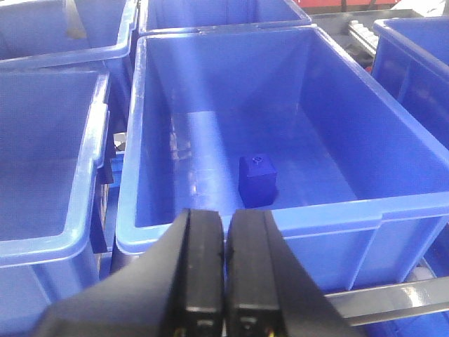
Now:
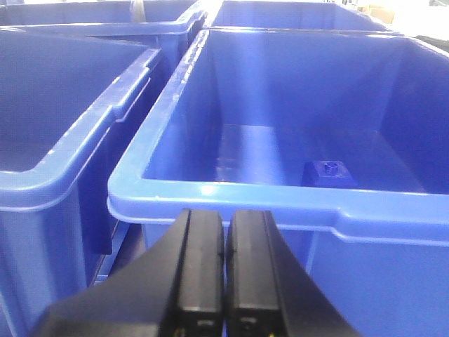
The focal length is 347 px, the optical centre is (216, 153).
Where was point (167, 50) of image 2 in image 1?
[114, 70]
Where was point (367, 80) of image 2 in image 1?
[285, 64]
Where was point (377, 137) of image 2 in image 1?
[297, 110]
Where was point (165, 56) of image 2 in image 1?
[114, 76]
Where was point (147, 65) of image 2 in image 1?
[104, 101]
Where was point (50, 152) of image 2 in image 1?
[67, 215]
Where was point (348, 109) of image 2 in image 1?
[273, 89]
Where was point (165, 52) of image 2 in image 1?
[113, 72]
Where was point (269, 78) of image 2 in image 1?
[205, 72]
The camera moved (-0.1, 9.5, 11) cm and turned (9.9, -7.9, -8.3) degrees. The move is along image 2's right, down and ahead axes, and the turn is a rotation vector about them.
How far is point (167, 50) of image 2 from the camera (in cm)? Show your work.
Same point in image 1: (114, 70)
Lens distortion: small
Corrected for the turn = (114, 70) rotated by (-9.9, 7.9, 8.3) degrees = (174, 123)
Disparity in y = 123 − 50 = 73 px
Pixels from centre = 123 − 153 = -30 px
Depth = (focal length × move down − pixels from centre × move ahead) / disparity = (347 × 9.5 − (-30) × 11) / 73 = (3296.5 − (-330)) / 73 = 3626.5 / 73 = 49.7 cm
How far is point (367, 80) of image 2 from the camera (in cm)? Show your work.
Same point in image 1: (285, 64)
Lens distortion: small
Corrected for the turn = (285, 64) rotated by (-9.9, 7.9, 8.3) degrees = (342, 138)
Disparity in y = 138 − 80 = 58 px
Pixels from centre = 138 − 153 = -15 px
Depth = (focal length × move down − pixels from centre × move ahead) / disparity = (347 × 9.5 − (-15) × 11) / 58 = (3296.5 − (-165)) / 58 = 3461.5 / 58 = 59.7 cm
